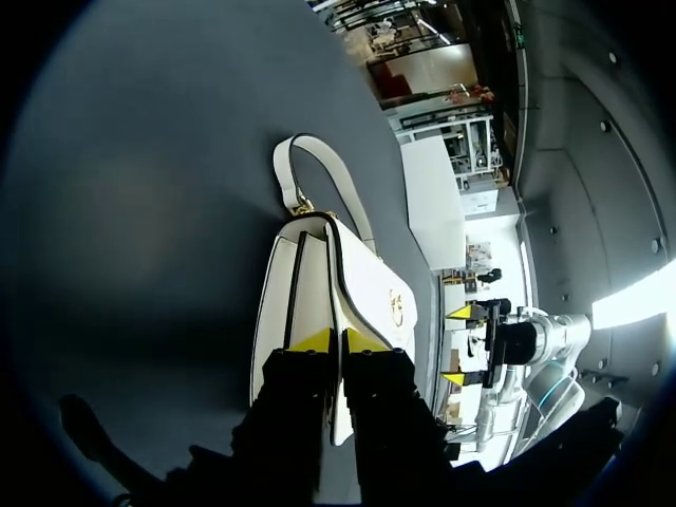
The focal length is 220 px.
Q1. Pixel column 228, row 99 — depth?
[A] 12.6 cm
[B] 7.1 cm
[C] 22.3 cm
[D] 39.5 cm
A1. A

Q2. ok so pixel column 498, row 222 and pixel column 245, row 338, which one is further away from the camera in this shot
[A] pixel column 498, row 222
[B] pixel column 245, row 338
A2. A

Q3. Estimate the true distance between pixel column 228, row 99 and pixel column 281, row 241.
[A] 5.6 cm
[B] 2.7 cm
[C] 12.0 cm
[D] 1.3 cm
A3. C

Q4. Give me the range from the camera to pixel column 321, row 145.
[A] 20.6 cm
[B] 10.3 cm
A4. A

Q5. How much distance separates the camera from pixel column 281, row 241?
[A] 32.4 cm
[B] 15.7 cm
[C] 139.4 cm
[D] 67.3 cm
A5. B

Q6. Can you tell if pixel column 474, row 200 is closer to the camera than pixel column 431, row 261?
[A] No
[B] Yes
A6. A

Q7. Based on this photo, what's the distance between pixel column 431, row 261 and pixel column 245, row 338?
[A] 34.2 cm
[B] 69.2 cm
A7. B

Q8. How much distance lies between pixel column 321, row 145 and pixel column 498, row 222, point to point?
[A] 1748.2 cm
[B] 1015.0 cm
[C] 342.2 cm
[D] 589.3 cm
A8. D

